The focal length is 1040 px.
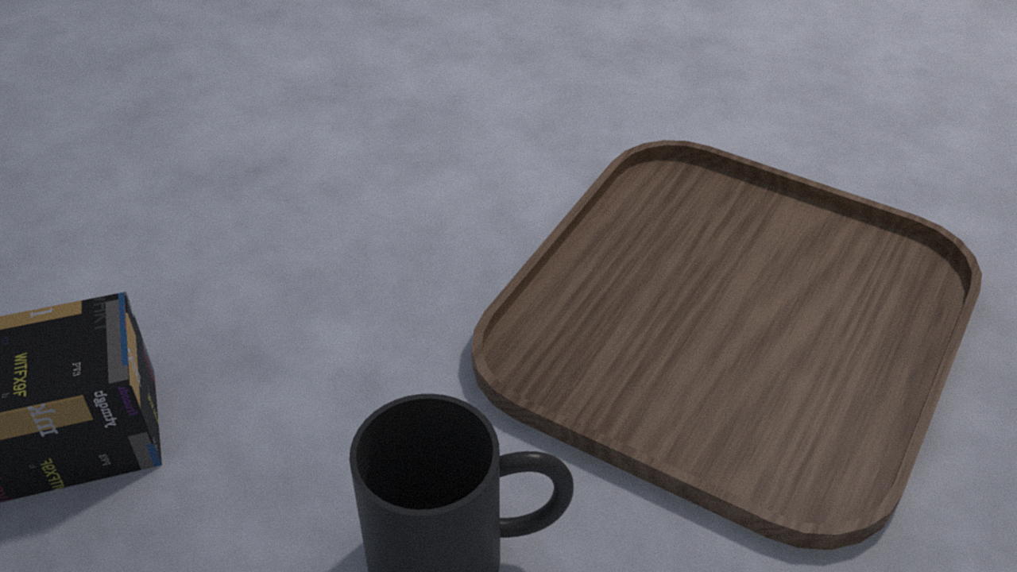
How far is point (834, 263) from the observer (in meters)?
0.697

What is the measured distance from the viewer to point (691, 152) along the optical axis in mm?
772

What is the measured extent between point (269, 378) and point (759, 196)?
36.4cm

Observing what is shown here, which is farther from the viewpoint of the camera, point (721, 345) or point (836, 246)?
point (836, 246)

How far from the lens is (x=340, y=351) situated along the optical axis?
2.107 feet

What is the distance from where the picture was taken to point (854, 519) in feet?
1.819

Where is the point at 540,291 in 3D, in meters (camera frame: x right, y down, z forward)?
(0.021, 0.003, 0.676)

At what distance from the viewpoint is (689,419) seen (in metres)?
0.602

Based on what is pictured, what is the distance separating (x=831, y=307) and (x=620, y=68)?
0.303m

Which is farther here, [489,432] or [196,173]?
[196,173]

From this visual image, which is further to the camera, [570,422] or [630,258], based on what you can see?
[630,258]

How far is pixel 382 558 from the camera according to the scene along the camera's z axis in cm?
48.8

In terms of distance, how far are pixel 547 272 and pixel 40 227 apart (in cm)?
35.3

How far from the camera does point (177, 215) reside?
28.86 inches

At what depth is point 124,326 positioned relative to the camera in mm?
562

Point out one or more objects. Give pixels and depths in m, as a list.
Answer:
- mug [436, 473]: 0.539 m

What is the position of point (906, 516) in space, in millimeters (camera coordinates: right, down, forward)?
(214, 124, 559)

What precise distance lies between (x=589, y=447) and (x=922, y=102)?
0.450m
